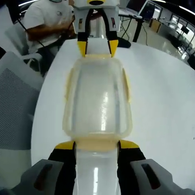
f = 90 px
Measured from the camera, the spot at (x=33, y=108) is 211 mm away.
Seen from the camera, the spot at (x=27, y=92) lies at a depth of 196 mm.
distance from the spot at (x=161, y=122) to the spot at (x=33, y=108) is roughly 383 mm
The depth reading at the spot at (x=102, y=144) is 106 mm.
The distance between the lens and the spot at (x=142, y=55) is 309 mm.
